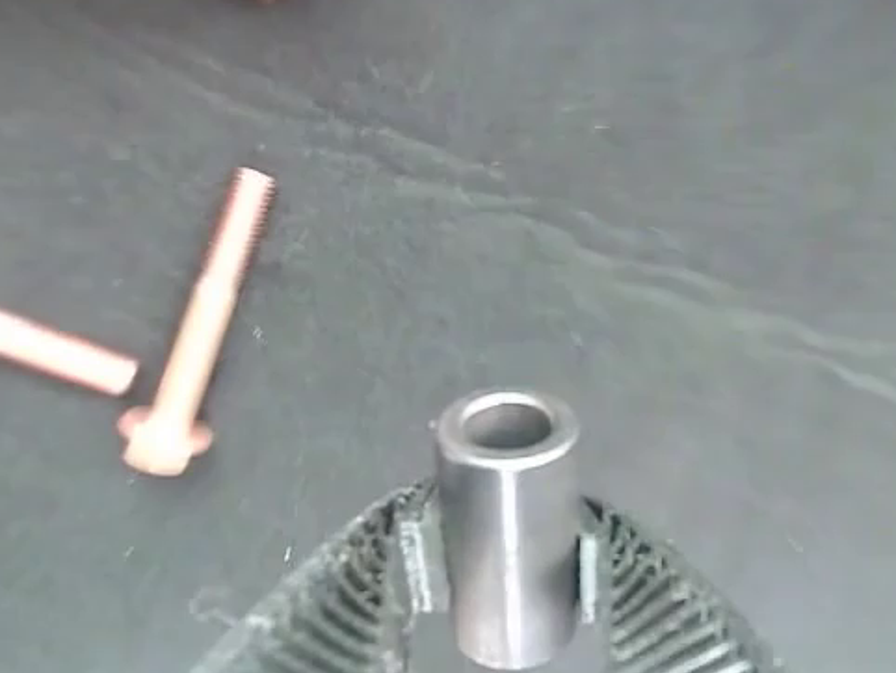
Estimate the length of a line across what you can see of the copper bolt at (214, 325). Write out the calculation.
Physical span ≈ 7.0 cm
Edge pixels: (146, 472), (263, 223)
Apparent span = √((263 − 146)² + (472 − 223)²) = 275 px
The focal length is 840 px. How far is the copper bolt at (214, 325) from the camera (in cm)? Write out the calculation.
Distance = focal length × physical span ÷ apparent span = 840 × 7.0 ÷ 275 = 21.4 cm
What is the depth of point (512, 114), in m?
0.206
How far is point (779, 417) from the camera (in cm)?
23.4
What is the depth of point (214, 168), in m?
0.204
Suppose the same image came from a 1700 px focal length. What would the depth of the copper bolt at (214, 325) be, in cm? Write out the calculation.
Distance = focal length × physical span ÷ apparent span = 1700 × 7.0 ÷ 275 = 43.3 cm
